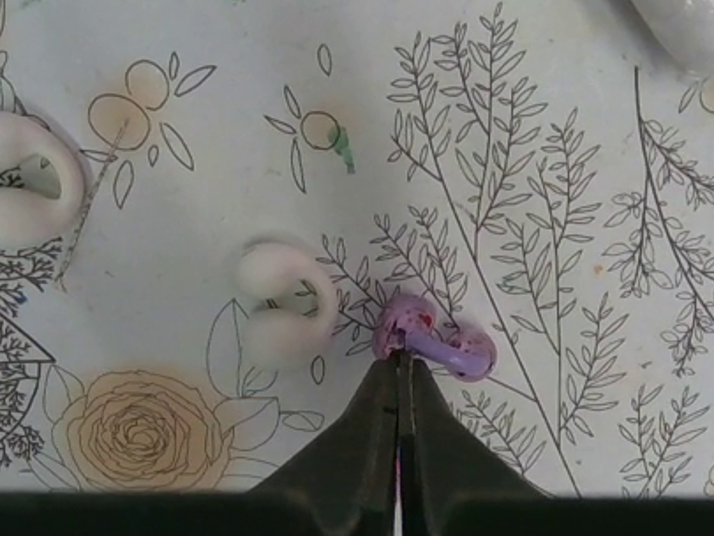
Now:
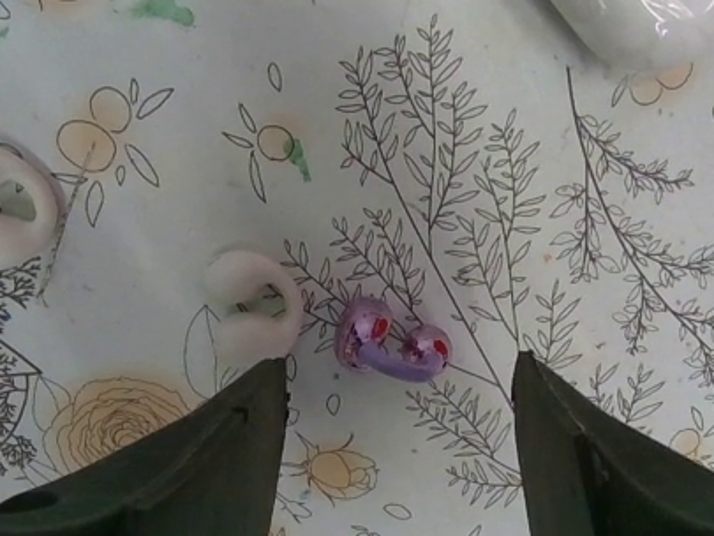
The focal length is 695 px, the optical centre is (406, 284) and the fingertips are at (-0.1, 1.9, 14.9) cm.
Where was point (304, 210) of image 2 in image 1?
[345, 203]
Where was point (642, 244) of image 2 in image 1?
[699, 260]
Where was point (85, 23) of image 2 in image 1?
out of view
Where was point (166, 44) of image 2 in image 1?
[211, 18]
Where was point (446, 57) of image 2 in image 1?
[509, 49]
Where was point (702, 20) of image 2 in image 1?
out of view
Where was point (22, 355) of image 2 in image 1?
[35, 341]
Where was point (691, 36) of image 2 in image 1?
out of view
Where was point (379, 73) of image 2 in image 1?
[436, 62]
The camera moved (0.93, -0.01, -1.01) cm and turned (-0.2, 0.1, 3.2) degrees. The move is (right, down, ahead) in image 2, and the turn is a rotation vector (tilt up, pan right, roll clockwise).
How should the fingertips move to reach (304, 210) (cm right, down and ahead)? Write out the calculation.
Same point in image 1: (345, 203)
Lens distortion: small
Without the rotation = (345, 203) rotated by (0.2, -0.1, -3.2) degrees = (339, 204)
Shift in x = 339 - 304 = 35 px
Pixels from centre = 339 - 406 = -67 px
Depth = (focal length · move right - pixels from centre · move ahead) / shift = (695 · 0.93 - (-67) · (-1.01)) / 35 = (646.35 - 67.67) / 35 = 578.68 / 35 = 16.5 cm
Right of the camera = (x - centre x) · depth / focal length = (304 - 406) · 16.5 / 695 = -2.4 cm
Down from the camera = (y - centre y) · depth / focal length = (210 - 284) · 16.5 / 695 = -1.8 cm
From the fingertips = (right, down, depth) - fingertips = (-2.4, -1.8, 16.5) - (-0.1, 1.9, 14.9) = (-2.3, -3.7, 1.6) cm
Between the fingers? no
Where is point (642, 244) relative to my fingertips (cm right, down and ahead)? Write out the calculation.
Same point in image 1: (699, 260)
Lens distortion: small
Without the rotation = (699, 260) rotated by (0.2, -0.1, -3.2) degrees = (696, 241)
Shift in x = 696 - 642 = 54 px
Pixels from centre = 696 - 406 = 290 px
Depth = (focal length · move right - pixels from centre · move ahead) / shift = (695 · 0.93 - 290 · (-1.01)) / 54 = (646.35 - (-292.9)) / 54 = 939.25 / 54 = 17.4 cm
Right of the camera = (x - centre x) · depth / focal length = (642 - 406) · 17.4 / 695 = 5.9 cm
Down from the camera = (y - centre y) · depth / focal length = (244 - 284) · 17.4 / 695 = -1.0 cm
From the fingertips = (right, down, depth) - fingertips = (5.9, -1.0, 17.4) - (-0.1, 1.9, 14.9) = (6.0, -2.9, 2.5) cm
Between the fingers? no
